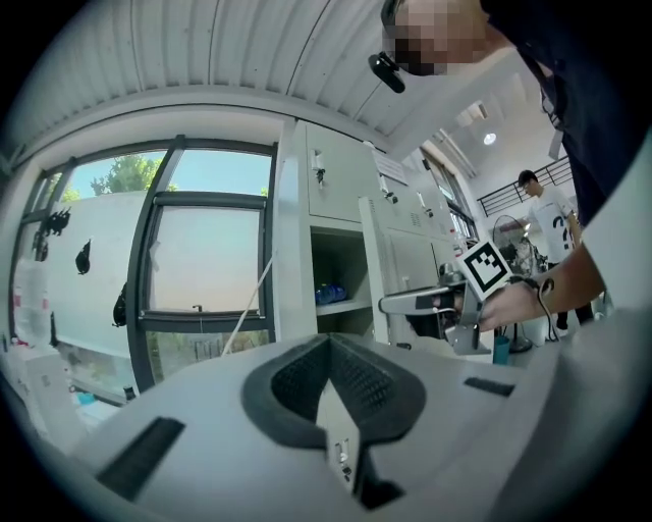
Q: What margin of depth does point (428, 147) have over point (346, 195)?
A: 2975 millimetres
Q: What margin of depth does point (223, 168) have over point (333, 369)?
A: 946 millimetres
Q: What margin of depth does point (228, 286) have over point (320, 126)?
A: 380 millimetres
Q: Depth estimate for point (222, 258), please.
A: 910 millimetres
